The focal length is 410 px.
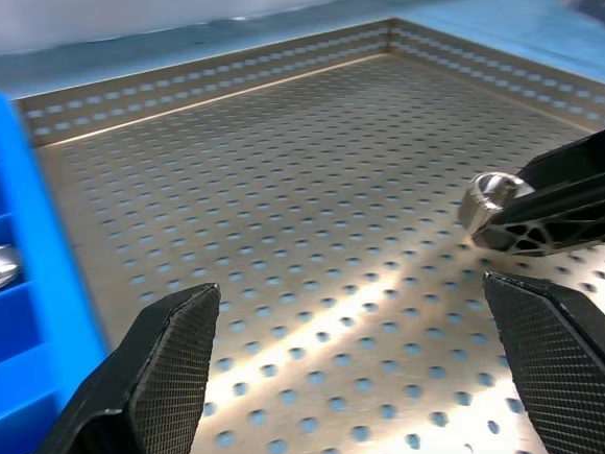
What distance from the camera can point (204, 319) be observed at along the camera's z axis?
94mm

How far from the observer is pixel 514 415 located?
0.616 feet

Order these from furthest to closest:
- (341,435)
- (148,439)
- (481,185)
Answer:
(481,185) → (341,435) → (148,439)

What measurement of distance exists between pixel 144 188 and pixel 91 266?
0.09 m

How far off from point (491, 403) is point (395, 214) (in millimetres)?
144

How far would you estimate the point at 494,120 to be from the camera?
1.323 feet

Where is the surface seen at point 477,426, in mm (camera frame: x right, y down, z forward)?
(81, 92, 186)

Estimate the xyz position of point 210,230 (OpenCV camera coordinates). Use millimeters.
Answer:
(-65, 2, 295)

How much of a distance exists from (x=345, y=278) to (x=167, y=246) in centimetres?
12.3

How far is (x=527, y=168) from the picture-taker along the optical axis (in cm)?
24.9

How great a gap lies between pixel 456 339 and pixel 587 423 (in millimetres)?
164

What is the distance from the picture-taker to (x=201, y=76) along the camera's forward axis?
0.44 m

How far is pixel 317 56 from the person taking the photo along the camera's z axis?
502 millimetres

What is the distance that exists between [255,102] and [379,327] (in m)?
0.30

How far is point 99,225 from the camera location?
11.86 inches

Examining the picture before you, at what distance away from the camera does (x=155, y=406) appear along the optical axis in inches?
2.62

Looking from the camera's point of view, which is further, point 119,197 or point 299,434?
point 119,197

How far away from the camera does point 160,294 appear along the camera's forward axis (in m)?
0.25

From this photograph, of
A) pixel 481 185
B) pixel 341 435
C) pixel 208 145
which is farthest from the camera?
pixel 208 145

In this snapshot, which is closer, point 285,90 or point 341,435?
point 341,435

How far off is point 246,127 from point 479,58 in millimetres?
265

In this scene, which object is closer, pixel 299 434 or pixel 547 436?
pixel 547 436

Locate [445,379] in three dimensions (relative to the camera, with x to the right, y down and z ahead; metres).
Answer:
(0.072, 0.077, 0.204)
